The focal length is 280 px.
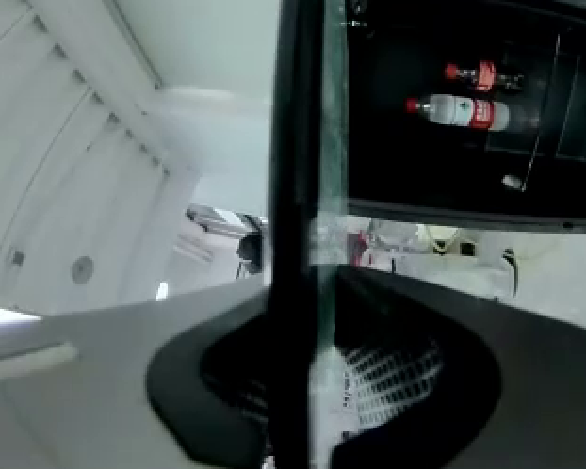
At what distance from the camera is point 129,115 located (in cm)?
204.2

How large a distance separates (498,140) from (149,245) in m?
3.02

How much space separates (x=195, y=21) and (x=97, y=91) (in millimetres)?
1019

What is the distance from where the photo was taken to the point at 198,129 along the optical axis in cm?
215.8

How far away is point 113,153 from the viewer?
2.19m

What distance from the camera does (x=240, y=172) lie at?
2.85 meters

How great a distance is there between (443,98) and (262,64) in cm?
143.7

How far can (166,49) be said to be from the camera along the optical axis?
159.1 centimetres

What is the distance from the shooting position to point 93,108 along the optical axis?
1823 millimetres

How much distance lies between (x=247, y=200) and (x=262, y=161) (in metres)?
1.25

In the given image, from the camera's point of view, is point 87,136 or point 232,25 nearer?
point 232,25

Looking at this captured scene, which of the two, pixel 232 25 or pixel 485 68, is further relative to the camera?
pixel 232 25

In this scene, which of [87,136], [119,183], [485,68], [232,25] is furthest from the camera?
[119,183]

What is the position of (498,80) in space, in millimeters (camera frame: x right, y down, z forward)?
(391, -265, 393)

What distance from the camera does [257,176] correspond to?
2.85 m

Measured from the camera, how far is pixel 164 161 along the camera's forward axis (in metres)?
2.72

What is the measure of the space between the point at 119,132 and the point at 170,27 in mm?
1131

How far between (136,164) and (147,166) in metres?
0.17

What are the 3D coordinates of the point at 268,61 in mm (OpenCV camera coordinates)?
(-180, -1041, 1519)

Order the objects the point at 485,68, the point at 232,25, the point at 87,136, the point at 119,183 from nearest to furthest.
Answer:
the point at 485,68, the point at 232,25, the point at 87,136, the point at 119,183

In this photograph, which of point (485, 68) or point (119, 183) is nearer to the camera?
point (485, 68)

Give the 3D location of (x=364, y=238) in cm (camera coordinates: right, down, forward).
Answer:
(70.2, 5.6, 282.9)

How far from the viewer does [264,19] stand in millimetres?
1221
